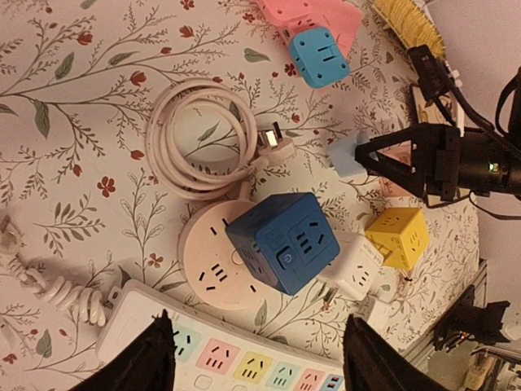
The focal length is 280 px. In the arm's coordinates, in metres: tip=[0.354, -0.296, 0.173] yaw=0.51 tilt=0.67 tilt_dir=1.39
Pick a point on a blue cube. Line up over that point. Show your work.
Blue cube: pixel (285, 240)
Spot straight below the gripper: (183, 263)
Error right in the image: about 0.060 m
Error up in the image: about 0.023 m
Image right, in the arm's axes = (cos(yaw), sin(yaw)) = (cos(0.51), sin(0.51)) = (0.873, 0.488)
Image up, in the arm's axes = (-sin(yaw), cos(yaw)) = (-0.488, 0.873)
Move = error right * image right + error up * image up = 0.060 * (0.873, 0.488) + 0.023 * (-0.488, 0.873) = (0.041, 0.049) m
New position = tip + move = (0.354, -0.296) + (0.041, 0.049) = (0.395, -0.247) m
Distance to move = sqrt(0.041^2 + 0.049^2) = 0.064 m
Lined up before moving (within 0.02 m)? 0.064 >= 0.02, so no
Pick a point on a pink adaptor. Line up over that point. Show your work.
Pink adaptor: pixel (294, 16)
Spot straight below the gripper: (183, 263)
Error right in the image: about 0.102 m
Error up in the image: about 0.248 m
Image right, in the arm's axes = (cos(yaw), sin(yaw)) = (cos(0.51), sin(0.51)) = (0.873, 0.488)
Image up, in the arm's axes = (-sin(yaw), cos(yaw)) = (-0.488, 0.873)
Move = error right * image right + error up * image up = 0.102 * (0.873, 0.488) + 0.248 * (-0.488, 0.873) = (-0.032, 0.266) m
New position = tip + move = (0.354, -0.296) + (-0.032, 0.266) = (0.322, -0.030) m
Distance to move = sqrt((-0.032)^2 + 0.266^2) = 0.268 m
Lined up before moving (within 0.02 m)? 0.268 >= 0.02, so no
